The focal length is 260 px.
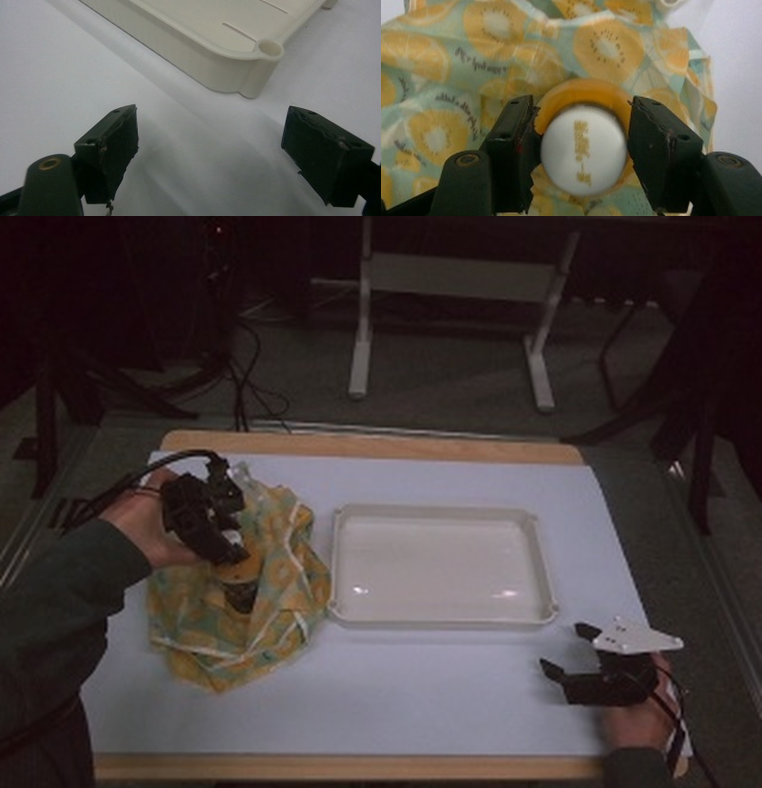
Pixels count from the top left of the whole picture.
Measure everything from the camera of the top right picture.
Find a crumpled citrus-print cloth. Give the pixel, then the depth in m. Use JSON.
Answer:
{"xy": [425, 85], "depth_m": 0.182}

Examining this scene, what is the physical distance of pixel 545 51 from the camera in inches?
6.97

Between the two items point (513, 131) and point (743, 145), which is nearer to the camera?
point (513, 131)

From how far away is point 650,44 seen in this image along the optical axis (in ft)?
0.576

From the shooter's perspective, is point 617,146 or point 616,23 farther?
point 616,23

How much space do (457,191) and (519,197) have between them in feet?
0.079

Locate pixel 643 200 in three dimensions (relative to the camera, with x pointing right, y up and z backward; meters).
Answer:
(0.052, -0.068, -0.192)

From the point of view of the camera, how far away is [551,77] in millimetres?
176

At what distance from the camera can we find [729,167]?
0.223 feet

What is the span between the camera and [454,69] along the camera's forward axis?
172 millimetres

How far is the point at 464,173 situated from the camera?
0.213ft

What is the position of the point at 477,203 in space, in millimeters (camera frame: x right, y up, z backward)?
(-21, -21, -56)

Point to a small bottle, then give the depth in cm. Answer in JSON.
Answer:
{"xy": [581, 158], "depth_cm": 10.0}

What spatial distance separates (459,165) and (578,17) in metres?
0.146

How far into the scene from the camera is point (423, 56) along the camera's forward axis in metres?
0.164

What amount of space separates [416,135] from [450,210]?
0.162 metres

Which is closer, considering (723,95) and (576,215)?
(576,215)

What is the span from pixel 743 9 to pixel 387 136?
1.034ft

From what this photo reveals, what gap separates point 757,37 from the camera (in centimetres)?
24.1
